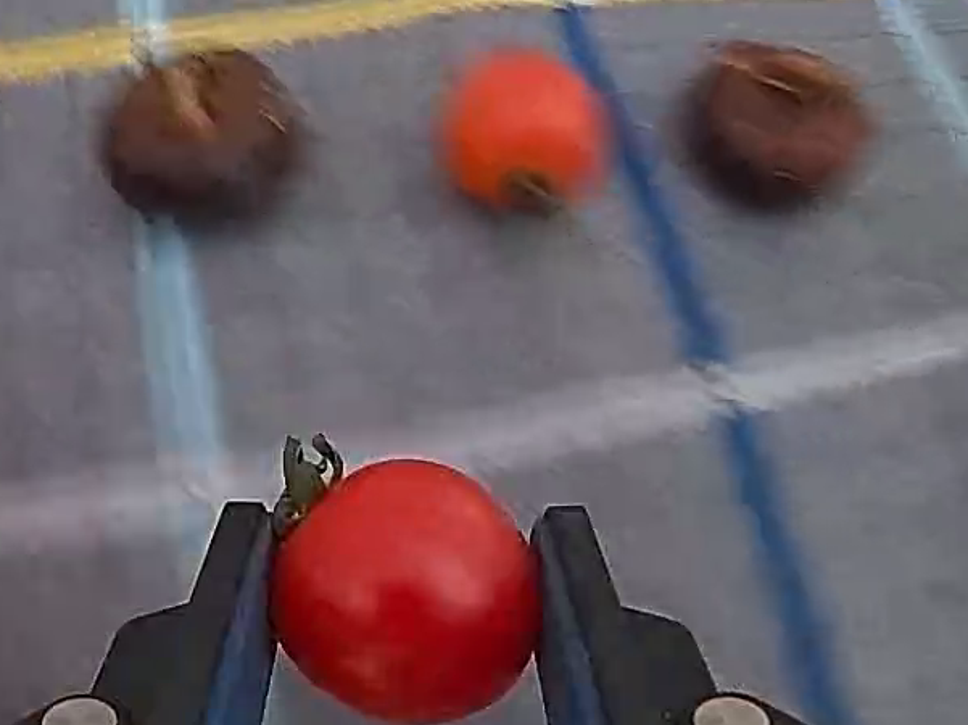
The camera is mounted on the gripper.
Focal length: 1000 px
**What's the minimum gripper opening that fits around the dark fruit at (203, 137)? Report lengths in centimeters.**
3.9 cm

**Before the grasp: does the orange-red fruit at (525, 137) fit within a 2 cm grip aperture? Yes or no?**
No

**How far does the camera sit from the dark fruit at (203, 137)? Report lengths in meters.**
0.186 m

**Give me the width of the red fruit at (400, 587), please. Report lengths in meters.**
0.029 m

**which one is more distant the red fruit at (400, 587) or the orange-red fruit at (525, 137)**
The orange-red fruit

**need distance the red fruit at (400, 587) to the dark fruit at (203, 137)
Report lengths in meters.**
0.113 m

